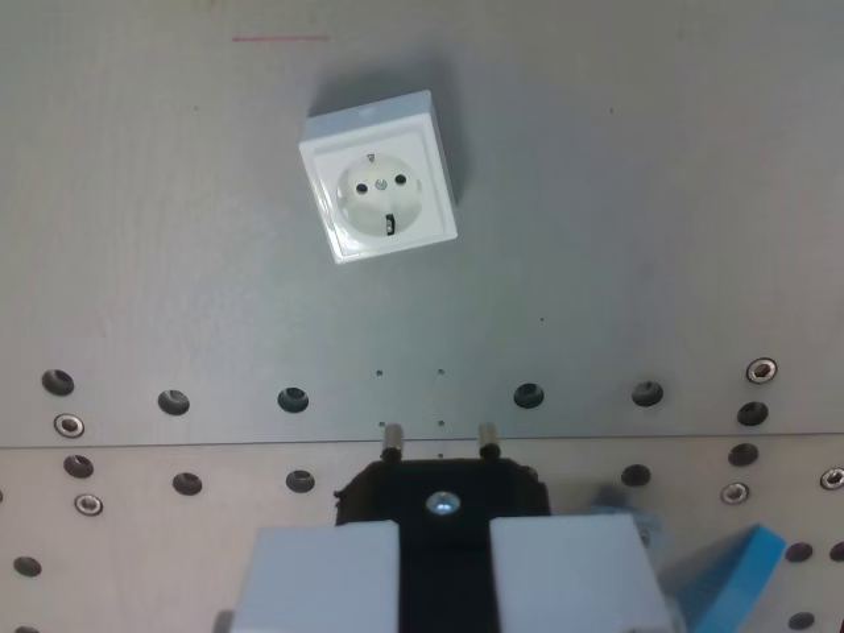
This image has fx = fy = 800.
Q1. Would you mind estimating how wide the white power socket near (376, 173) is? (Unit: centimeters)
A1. Best guess: 6.1 cm.

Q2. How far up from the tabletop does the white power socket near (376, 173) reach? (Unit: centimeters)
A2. Its top is 5.2 cm up.

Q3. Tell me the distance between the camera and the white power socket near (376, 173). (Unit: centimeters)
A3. Roughly 37.8 cm.

